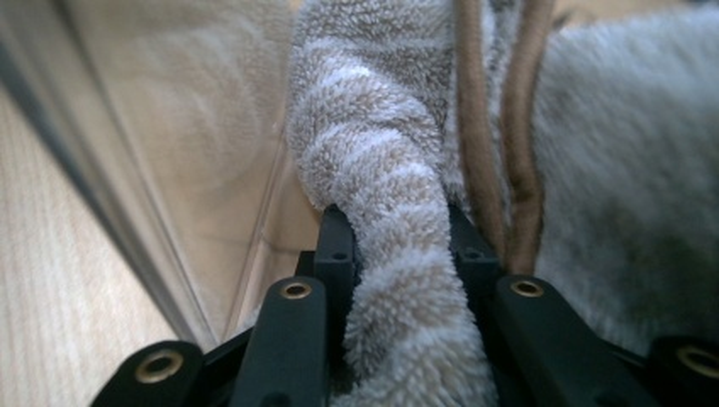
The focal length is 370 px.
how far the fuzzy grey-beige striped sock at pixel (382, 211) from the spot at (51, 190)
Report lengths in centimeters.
About 11.9 cm
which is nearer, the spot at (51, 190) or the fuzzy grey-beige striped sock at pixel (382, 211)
The fuzzy grey-beige striped sock at pixel (382, 211)
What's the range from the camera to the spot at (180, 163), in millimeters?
About 140 mm
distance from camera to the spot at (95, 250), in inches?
About 4.6 in
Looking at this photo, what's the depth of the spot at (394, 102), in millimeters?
About 95 mm
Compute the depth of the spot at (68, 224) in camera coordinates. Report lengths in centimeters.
About 11.9 cm
